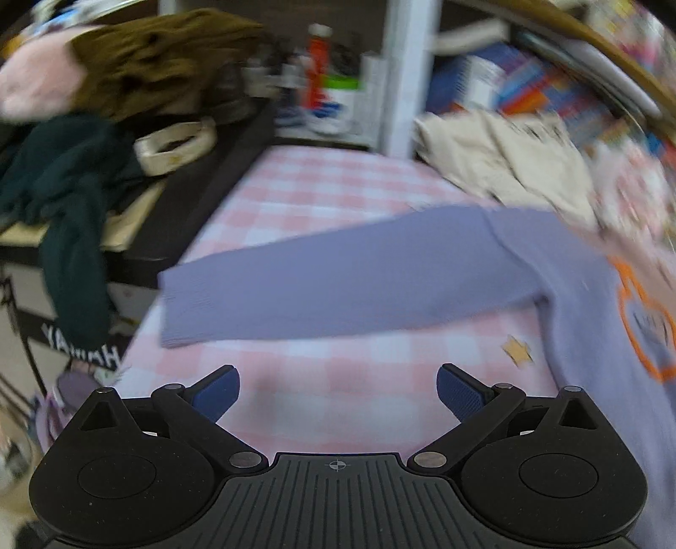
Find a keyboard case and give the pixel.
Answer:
(80, 350)

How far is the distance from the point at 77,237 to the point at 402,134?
0.427 meters

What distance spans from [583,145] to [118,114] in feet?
2.438

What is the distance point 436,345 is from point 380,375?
47 millimetres

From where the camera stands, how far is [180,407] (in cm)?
7.9

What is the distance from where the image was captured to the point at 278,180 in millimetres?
350

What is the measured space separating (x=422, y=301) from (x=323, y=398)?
104 mm

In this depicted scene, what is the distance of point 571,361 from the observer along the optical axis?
18.8cm

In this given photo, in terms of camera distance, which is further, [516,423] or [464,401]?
[464,401]

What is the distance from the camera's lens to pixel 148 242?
238 millimetres

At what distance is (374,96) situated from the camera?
0.438 m

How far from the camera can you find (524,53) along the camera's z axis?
0.354m

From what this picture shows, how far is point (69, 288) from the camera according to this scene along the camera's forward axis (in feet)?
0.683

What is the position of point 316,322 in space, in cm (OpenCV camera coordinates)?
(-1.5, 2.0, 20.6)

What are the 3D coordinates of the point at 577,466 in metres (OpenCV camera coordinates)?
(0.052, 0.038, 0.046)

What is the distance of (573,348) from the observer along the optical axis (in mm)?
197

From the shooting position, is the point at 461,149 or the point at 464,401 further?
the point at 461,149
